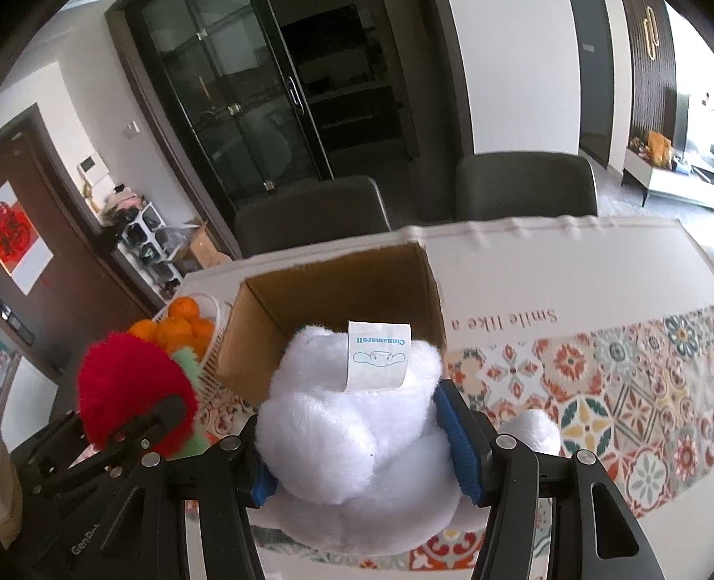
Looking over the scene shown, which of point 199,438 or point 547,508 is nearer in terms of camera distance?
point 199,438

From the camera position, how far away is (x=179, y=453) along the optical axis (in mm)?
124

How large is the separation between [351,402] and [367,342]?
0.064 feet

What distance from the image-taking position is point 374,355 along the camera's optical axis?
8.9 cm

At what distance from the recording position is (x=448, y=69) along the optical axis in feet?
3.119

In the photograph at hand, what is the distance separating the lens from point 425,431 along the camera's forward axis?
3.49 inches

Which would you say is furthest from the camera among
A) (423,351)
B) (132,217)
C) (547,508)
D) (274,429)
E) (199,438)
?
(132,217)

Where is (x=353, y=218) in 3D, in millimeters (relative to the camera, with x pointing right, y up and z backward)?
(-9, 154, -608)

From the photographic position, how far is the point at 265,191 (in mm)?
1559

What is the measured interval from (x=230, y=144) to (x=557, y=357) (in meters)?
1.673

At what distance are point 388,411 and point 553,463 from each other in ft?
0.189

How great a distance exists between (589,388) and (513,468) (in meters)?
0.351

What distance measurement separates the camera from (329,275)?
1.152 feet

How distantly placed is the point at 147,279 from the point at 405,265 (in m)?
2.045

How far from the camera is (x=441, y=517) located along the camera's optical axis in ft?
0.230

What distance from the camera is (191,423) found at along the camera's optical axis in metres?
0.129

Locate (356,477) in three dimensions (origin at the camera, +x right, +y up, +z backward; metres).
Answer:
(0.000, -0.052, -0.069)

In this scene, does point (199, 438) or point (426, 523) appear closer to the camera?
point (426, 523)

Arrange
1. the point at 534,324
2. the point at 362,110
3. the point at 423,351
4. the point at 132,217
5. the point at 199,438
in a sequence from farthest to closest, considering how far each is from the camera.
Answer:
the point at 362,110
the point at 132,217
the point at 534,324
the point at 199,438
the point at 423,351

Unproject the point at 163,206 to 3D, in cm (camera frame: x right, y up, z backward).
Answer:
(-124.4, 55.7, -150.0)

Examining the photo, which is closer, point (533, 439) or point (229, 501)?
point (229, 501)

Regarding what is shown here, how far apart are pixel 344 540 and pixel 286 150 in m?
1.579

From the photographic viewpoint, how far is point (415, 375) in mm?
99
